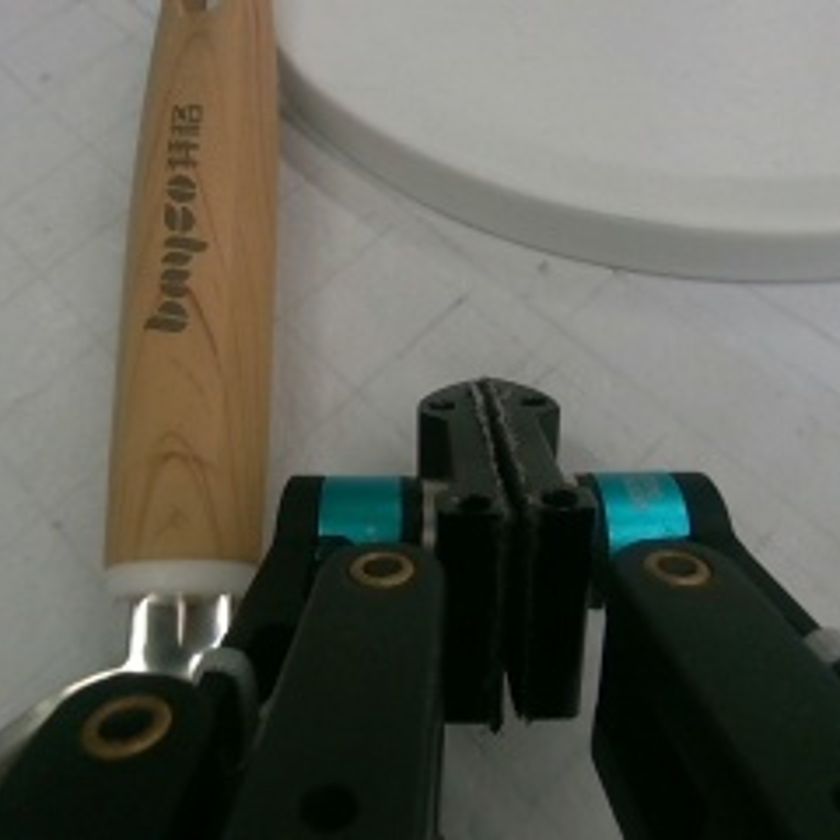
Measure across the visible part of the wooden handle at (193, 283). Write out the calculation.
Actual size ≈ 2.0 cm
Endpoints: (128, 280), (271, 287)
Apparent size = √((271 - 128)² + (287 - 280)²) = 143 px
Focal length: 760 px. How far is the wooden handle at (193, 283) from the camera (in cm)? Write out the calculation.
Depth = focal length × actual size / apparent size = 760 × 2.0 / 143 = 10.6 cm
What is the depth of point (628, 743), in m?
0.068
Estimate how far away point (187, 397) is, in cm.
10.1
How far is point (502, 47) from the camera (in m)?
0.138
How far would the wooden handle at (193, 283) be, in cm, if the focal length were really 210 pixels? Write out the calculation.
Depth = focal length × actual size / apparent size = 210 × 2.0 / 143 = 2.9 cm
